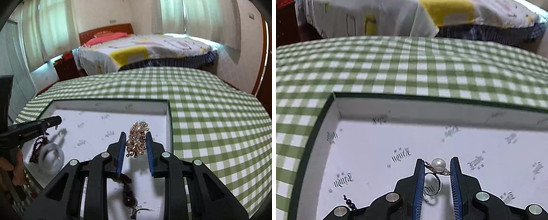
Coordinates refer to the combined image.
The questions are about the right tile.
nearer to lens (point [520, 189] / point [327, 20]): point [520, 189]
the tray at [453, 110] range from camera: 17.0 centimetres
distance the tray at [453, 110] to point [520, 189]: 10.8 centimetres
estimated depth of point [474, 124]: 18.2 centimetres
